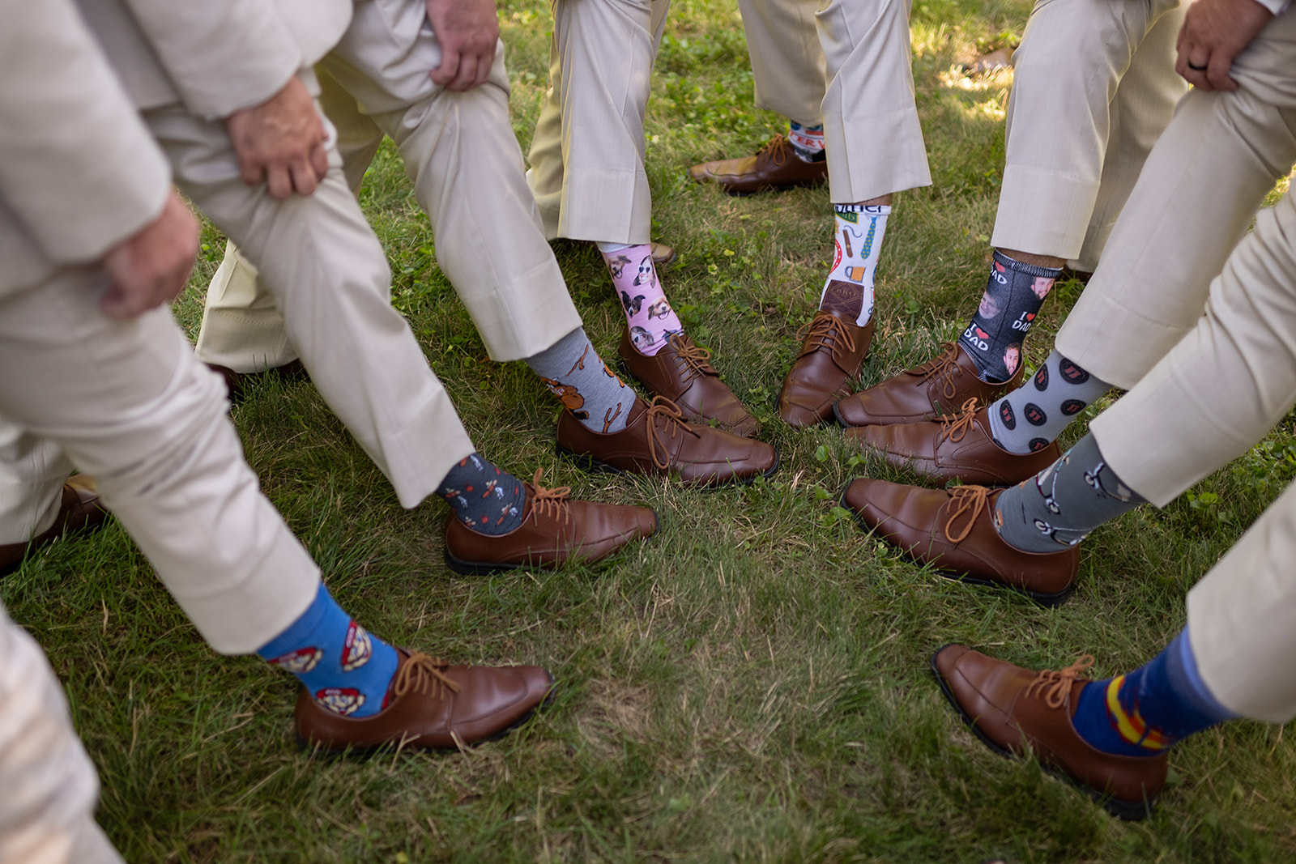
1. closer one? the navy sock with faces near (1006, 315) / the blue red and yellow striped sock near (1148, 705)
The blue red and yellow striped sock.
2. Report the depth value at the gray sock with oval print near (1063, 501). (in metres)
About 1.24 m.
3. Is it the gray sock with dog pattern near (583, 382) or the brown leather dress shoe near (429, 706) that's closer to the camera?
The brown leather dress shoe.
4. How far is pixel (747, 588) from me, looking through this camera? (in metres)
About 1.37 m.
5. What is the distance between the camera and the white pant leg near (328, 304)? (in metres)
About 1.10 m.
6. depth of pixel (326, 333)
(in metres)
About 1.12 m.
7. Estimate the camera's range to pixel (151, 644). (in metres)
About 1.28 m.
